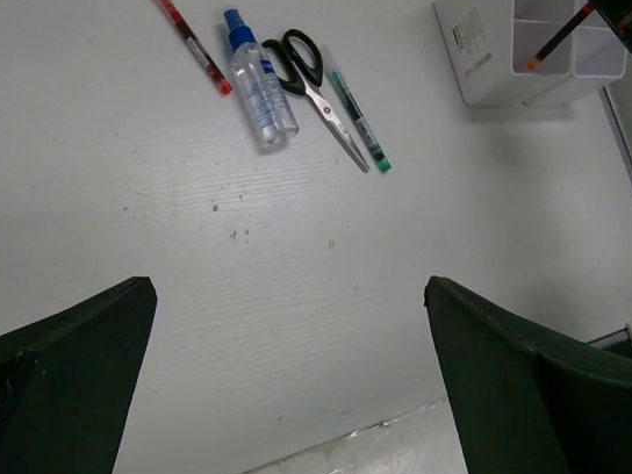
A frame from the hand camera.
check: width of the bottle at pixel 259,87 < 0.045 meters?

yep

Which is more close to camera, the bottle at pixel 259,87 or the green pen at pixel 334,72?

the bottle

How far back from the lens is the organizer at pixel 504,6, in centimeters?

44.9 centimeters

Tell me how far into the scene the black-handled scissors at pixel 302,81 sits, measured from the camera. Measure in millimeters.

434 millimeters

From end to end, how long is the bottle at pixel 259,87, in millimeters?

131 millimeters

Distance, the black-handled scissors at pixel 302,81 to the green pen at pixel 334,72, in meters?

0.041 meters

